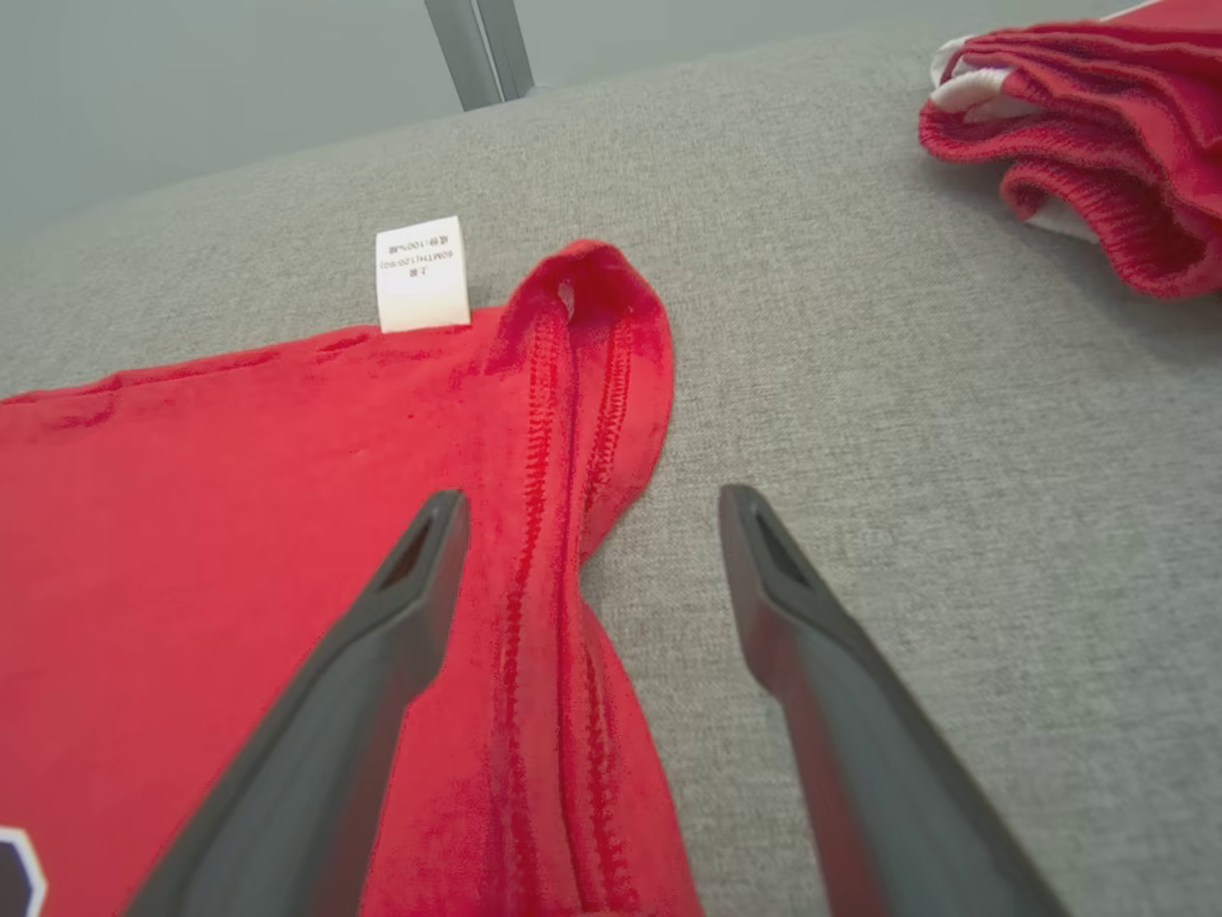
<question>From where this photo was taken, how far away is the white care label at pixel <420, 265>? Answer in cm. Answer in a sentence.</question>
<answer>The white care label at pixel <420, 265> has a depth from the camera of 18.3 centimeters.</answer>
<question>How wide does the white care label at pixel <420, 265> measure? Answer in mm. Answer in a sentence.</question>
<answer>From the image, the width of the white care label at pixel <420, 265> is estimated at 26 millimeters.</answer>
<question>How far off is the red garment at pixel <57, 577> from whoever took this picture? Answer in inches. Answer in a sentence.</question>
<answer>Measured from the camera, the red garment at pixel <57, 577> is 6.6 inches away.</answer>
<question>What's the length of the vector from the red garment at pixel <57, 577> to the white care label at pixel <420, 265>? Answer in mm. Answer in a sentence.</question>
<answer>In the real scene, the red garment at pixel <57, 577> and the white care label at pixel <420, 265> are separated by 132 millimeters, point to point.</answer>
